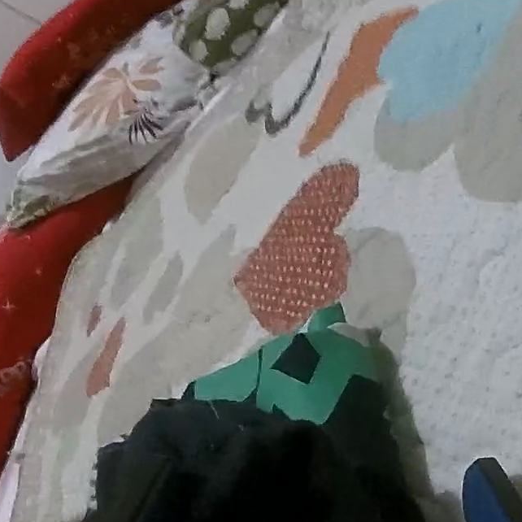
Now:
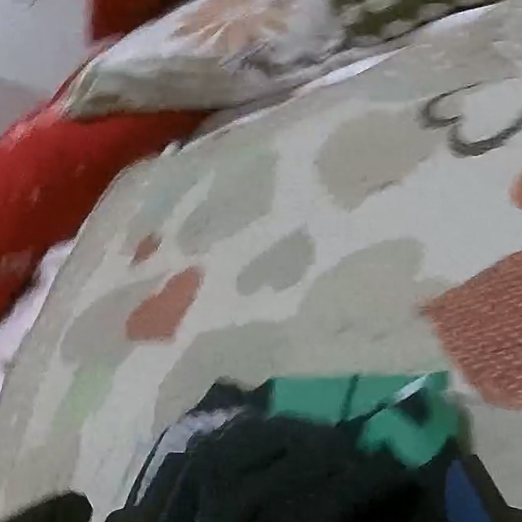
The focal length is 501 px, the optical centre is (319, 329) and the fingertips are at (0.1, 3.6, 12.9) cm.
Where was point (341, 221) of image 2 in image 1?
[199, 233]
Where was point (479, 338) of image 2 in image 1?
[270, 284]
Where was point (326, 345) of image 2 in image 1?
[183, 339]
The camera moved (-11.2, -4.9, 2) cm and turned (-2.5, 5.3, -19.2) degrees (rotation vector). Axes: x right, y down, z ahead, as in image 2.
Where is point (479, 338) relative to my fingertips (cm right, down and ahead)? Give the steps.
Same point in image 1: (270, 284)
Lens distortion: small
Without the rotation = (270, 284) rotated by (2.5, -5.3, 19.2) degrees = (245, 240)
Parallax in x = 245 - 479 = -234 px
Pixels from centre = 245 - 319 = -74 px
Depth = (focal length * move right - pixels from centre * move ahead) / parallax = (501 * (-11.2) - (-74) * 2) / (-234) = (-5611.2 - (-148)) / (-234) = -5463.2 / (-234) = 23.3 cm
Right of the camera ~ 7.7 cm
Down from the camera ~ 0.4 cm
From the fingertips = (right, down, depth) - fingertips = (7.7, 0.4, 23.3) - (0.1, 3.6, 12.9) = (7.6, -3.2, 10.4) cm
Is that point where the fingertips would close? no
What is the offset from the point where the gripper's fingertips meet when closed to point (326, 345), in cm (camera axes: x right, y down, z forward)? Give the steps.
Same point in image 1: (183, 339)
Lens distortion: small
Without the rotation = (183, 339) rotated by (2.5, -5.3, 19.2) degrees = (140, 263)
Parallax in x = 140 - 326 = -186 px
Pixels from centre = 140 - 319 = -179 px
Depth = (focal length * move right - pixels from centre * move ahead) / parallax = (501 * (-11.2) - (-179) * 2) / (-186) = (-5611.2 - (-358)) / (-186) = -5253.2 / (-186) = 28.2 cm
Right of the camera = (x - centre x) * depth / focal length = (326 - 319) * 28.2 / 501 = 0.4 cm
Down from the camera = (y - centre y) * depth / focal length = (345 - 329) * 28.2 / 501 = 0.9 cm
From the fingertips = (right, down, depth) - fingertips = (0.4, 0.9, 28.2) - (0.1, 3.6, 12.9) = (0.3, -2.7, 15.3) cm
Is that point where the fingertips would close? no
